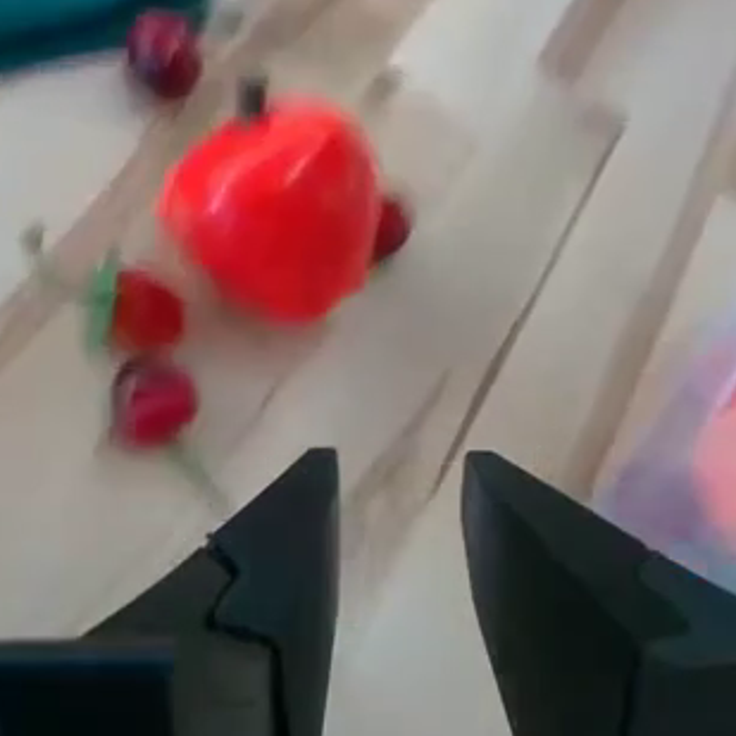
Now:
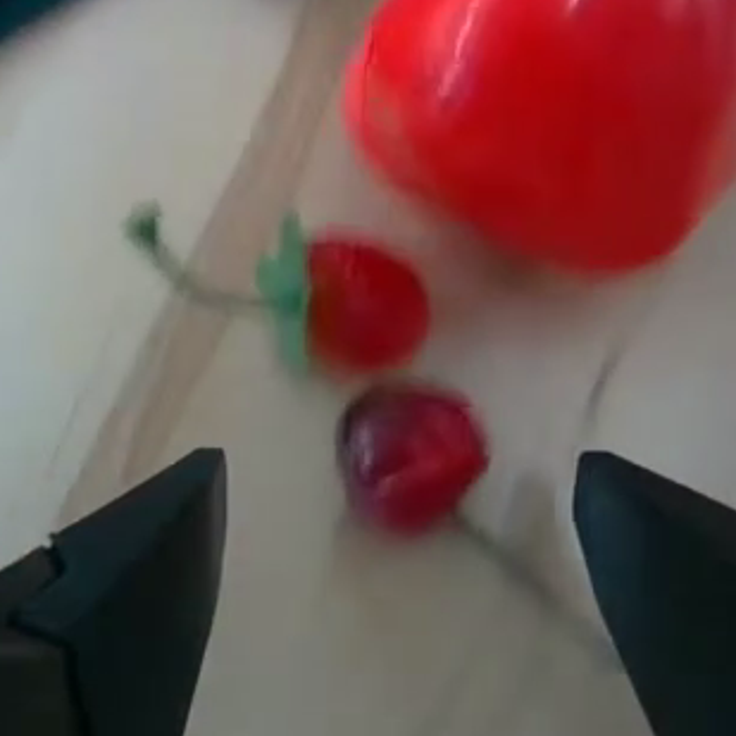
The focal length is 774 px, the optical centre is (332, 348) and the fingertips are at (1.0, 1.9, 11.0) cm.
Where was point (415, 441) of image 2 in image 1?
[162, 389]
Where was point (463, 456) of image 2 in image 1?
[186, 404]
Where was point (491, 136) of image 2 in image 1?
[234, 240]
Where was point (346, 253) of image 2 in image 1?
[141, 280]
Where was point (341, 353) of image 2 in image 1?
[127, 334]
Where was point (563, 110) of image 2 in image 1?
[269, 234]
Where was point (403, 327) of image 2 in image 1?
[166, 328]
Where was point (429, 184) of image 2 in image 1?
[196, 258]
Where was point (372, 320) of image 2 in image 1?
[148, 319]
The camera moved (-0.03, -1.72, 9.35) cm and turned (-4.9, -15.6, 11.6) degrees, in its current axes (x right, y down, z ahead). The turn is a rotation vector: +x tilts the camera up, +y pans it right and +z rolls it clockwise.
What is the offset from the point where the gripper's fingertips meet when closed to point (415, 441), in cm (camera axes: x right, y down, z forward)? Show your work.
In image 1: (162, 389)
Lens distortion: small
With the camera's turn undone = (162, 389) rotated by (4.9, 15.6, -11.6) degrees = (379, 334)
Parallax in y = 334 - 441 = -107 px
Pixels from centre = 334 - 348 = -14 px
Depth = (focal length * move down - pixels from centre * move ahead) / parallax = (774 * (-1.72) - (-14) * 9.35) / (-107) = (-1331.28 - (-130.9)) / (-107) = -1200.38 / (-107) = 11.2 cm
Right of the camera = (x - centre x) * depth / focal length = (415 - 332) * 11.2 / 774 = 1.2 cm
Down from the camera = (y - centre y) * depth / focal length = (441 - 348) * 11.2 / 774 = 1.3 cm
From the fingertips = (right, down, depth) - fingertips = (1.2, 1.3, 11.2) - (1.0, 1.9, 11.0) = (0.2, -0.6, 0.2) cm
If I closed now, would that point be between the fingertips? yes
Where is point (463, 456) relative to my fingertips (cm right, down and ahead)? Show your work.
In image 1: (186, 404)
Lens distortion: small
With the camera's turn undone = (186, 404) rotated by (4.9, 15.6, -11.6) degrees = (405, 344)
Parallax in y = 344 - 456 = -112 px
Pixels from centre = 344 - 348 = -4 px
Depth = (focal length * move down - pixels from centre * move ahead) / parallax = (774 * (-1.72) - (-4) * 9.35) / (-112) = (-1331.28 - (-37.4)) / (-112) = -1293.88 / (-112) = 11.6 cm
Right of the camera = (x - centre x) * depth / focal length = (463 - 332) * 11.6 / 774 = 2.0 cm
Down from the camera = (y - centre y) * depth / focal length = (456 - 348) * 11.6 / 774 = 1.6 cm
From the fingertips = (right, down, depth) - fingertips = (2.0, 1.6, 11.6) - (1.0, 1.9, 11.0) = (1.0, -0.3, 0.6) cm
If I closed now, would that point be between the fingertips? maybe
